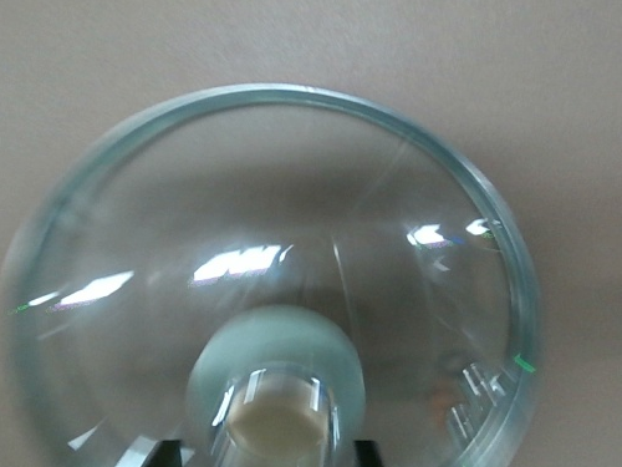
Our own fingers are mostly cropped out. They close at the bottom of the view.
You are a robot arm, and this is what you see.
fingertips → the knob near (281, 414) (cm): 2
